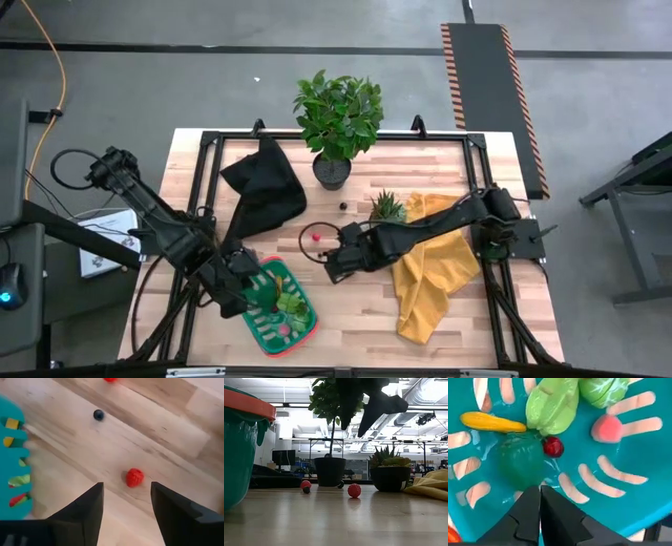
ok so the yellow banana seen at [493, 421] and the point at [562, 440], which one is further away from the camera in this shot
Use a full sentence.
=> Between the yellow banana seen at [493, 421] and the point at [562, 440], the greater distance from the camera belongs to the point at [562, 440].
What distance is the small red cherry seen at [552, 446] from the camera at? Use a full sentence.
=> Relative to the camera, the small red cherry seen at [552, 446] sits at a depth of 9.2 inches.
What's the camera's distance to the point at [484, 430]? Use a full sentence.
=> The z-distance from the camera to the point at [484, 430] is 8.7 inches.
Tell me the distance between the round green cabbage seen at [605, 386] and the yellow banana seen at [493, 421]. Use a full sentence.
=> The yellow banana seen at [493, 421] lies at a distance from the round green cabbage seen at [605, 386] of about 4.5 inches.
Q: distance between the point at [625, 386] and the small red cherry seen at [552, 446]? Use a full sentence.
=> Taking depth into account, the point at [625, 386] and the small red cherry seen at [552, 446] are 3.7 inches apart.
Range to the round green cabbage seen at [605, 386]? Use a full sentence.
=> The camera is separated from the round green cabbage seen at [605, 386] by 8.9 inches.
